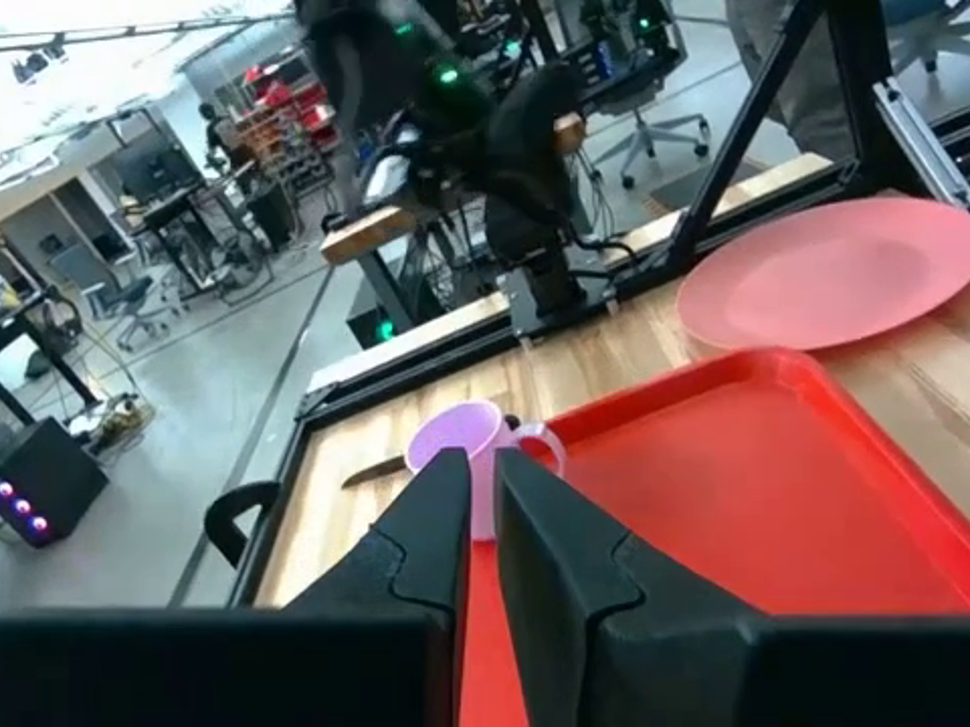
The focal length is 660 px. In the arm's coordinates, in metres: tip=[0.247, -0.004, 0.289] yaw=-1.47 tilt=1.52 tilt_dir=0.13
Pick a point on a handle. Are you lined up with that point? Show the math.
Handle: at (534, 431)
Spot straight below the gripper: below the picture
Offset right in the picture ≈ -0.027 m
Offset up in the picture ≈ 0.372 m
Picture right, in the arm's axes = (cos(yaw), sin(yaw)) = (cos(-1.47), sin(-1.47)) = (0.101, -0.995)
Picture up, in the arm's axes = (-sin(yaw), cos(yaw)) = (0.995, 0.101)
Move = offset right · picture right + offset up · picture up = -0.027 · (0.101, -0.995) + 0.372 · (0.995, 0.101) = (0.367, 0.064) m
Target = tip + move = (0.247, -0.004) + (0.367, 0.064) = (0.614, 0.060) m
Distance to move = √(0.367² + 0.064²) = 0.373 m
Lined up (within 0.02 m)? 0.373 ≥ 0.02, so no
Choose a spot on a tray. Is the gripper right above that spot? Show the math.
Tray: at (736, 461)
Spot straight below the gripper: below the picture
Offset right in the picture ≈ 0.101 m
Offset up in the picture ≈ 0.326 m
Picture right, in the arm's axes = (cos(yaw), sin(yaw)) = (cos(-1.47), sin(-1.47)) = (0.101, -0.995)
Picture up, in the arm's axes = (-sin(yaw), cos(yaw)) = (0.995, 0.101)
Move = offset right · picture right + offset up · picture up = 0.101 · (0.101, -0.995) + 0.326 · (0.995, 0.101) = (0.335, -0.068) m
Target = tip + move = (0.247, -0.004) + (0.335, -0.068) = (0.582, -0.072) m
Distance to move = √(0.335² + (-0.068)²) = 0.342 m
Lined up (within 0.02 m)? 0.342 ≥ 0.02, so no
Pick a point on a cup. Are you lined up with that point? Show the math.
Cup: at (471, 427)
Spot straight below the gripper: below the picture
Offset right in the picture ≈ -0.073 m
Offset up in the picture ≈ 0.386 m
Picture right, in the arm's axes = (cos(yaw), sin(yaw)) = (cos(-1.47), sin(-1.47)) = (0.101, -0.995)
Picture up, in the arm's axes = (-sin(yaw), cos(yaw)) = (0.995, 0.101)
Move = offset right · picture right + offset up · picture up = -0.073 · (0.101, -0.995) + 0.386 · (0.995, 0.101) = (0.377, 0.112) m
Target = tip + move = (0.247, -0.004) + (0.377, 0.112) = (0.624, 0.108) m
Distance to move = √(0.377² + 0.112²) = 0.393 m
Lined up (within 0.02 m)? 0.393 ≥ 0.02, so no
